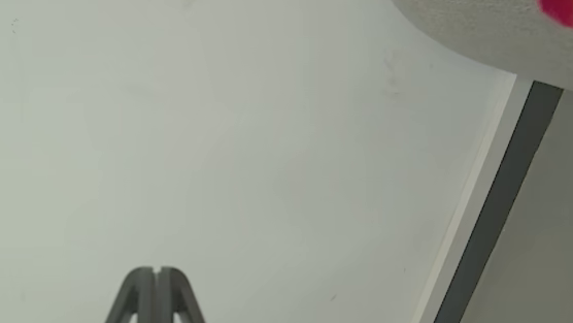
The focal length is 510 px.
point <33, 3> or point <237, 217> nearer to camera point <33, 3>
point <143, 87> or point <538, 229> nearer to camera point <143, 87>
point <358, 248> or point <114, 53> nearer to camera point <114, 53>
Point <33, 3> is how far from point <143, 87>? 13.5 centimetres
Looking at this photo, what's the depth of point <460, 90>? 64.7 centimetres
From point <538, 229>, how far is point <358, 248>? 21.0 centimetres
What's the distance between point <460, 90> and point <237, 217>? 28.9 centimetres
